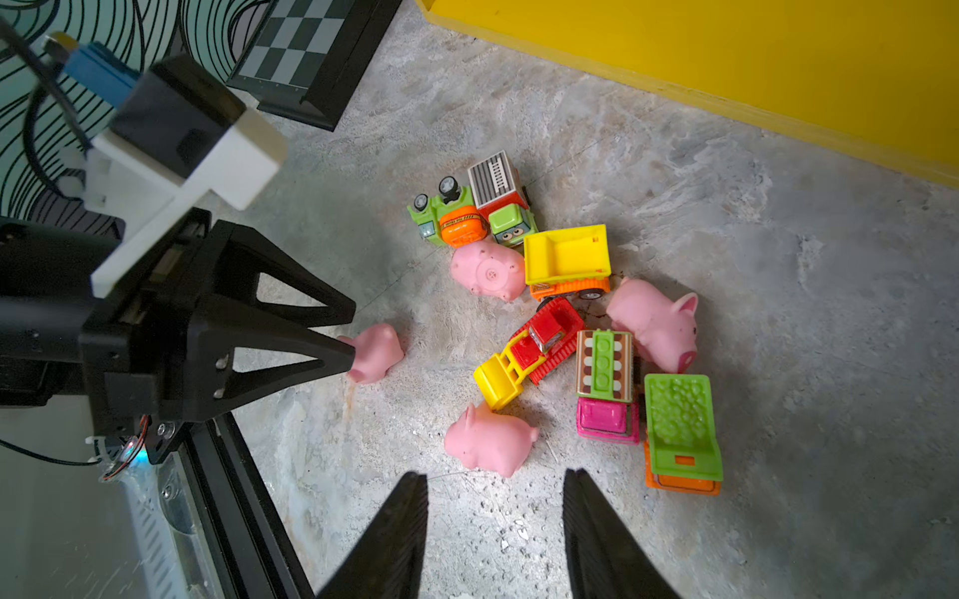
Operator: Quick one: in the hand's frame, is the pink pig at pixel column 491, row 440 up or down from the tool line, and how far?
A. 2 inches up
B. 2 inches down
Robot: B
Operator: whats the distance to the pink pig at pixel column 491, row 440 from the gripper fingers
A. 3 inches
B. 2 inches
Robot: A
